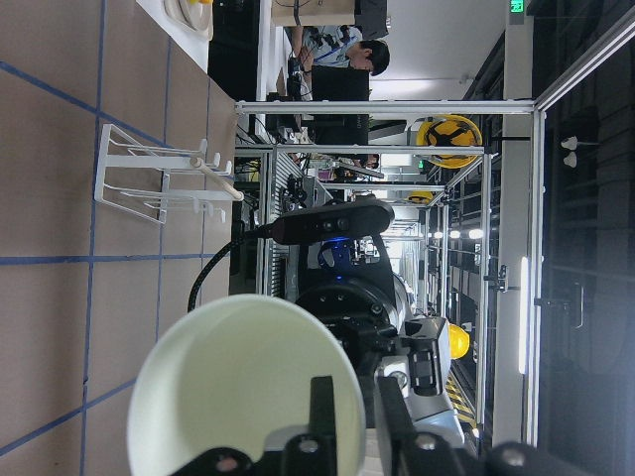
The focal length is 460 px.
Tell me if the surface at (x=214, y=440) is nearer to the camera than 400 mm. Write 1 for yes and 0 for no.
1
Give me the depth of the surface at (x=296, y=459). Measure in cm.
10.7 cm
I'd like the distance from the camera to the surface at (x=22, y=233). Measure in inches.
23.5 in
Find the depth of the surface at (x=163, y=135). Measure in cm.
96.8 cm
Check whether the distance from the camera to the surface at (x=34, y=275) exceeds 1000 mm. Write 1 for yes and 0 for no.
0
